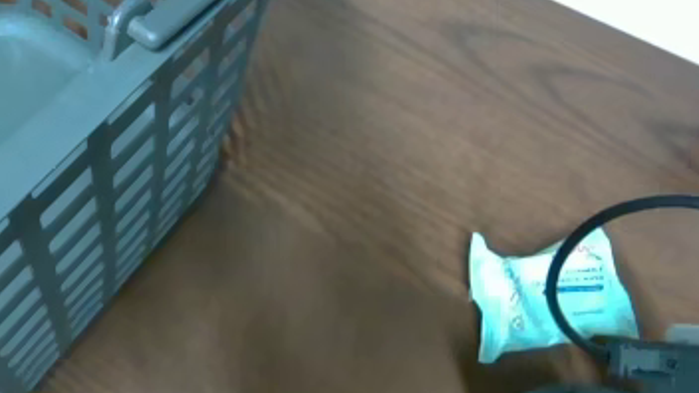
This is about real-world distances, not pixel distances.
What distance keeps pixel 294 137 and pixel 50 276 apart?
0.281m

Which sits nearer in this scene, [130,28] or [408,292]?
[130,28]

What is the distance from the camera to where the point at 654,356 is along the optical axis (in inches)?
13.78

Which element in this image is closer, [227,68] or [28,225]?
[28,225]

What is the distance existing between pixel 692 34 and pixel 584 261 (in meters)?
0.300

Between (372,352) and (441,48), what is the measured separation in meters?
0.290

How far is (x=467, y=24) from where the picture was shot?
61.6cm

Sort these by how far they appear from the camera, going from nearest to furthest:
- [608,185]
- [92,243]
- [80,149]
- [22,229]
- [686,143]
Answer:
[80,149] < [22,229] < [92,243] < [608,185] < [686,143]

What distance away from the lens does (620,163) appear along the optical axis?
22.57 inches

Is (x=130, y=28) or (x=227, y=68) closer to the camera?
(x=130, y=28)

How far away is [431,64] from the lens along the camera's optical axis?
1.907 feet

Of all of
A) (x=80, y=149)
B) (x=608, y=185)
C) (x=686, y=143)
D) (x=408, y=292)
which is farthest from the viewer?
(x=686, y=143)

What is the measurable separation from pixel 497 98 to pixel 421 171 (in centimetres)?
11.1

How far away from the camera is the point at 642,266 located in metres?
0.526

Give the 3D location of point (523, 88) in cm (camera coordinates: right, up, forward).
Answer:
(14.8, 9.4, 59.2)

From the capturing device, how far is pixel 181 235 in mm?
444

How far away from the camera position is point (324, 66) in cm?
55.2

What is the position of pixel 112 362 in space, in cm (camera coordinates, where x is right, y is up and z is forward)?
(-15.1, -10.5, 39.0)

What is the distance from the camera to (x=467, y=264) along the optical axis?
0.489 meters

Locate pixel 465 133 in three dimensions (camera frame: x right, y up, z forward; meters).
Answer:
(0.092, 0.051, 0.551)

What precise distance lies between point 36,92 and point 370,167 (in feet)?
0.850

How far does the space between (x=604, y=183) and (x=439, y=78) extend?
15.8 cm

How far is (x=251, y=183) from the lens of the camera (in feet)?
1.569
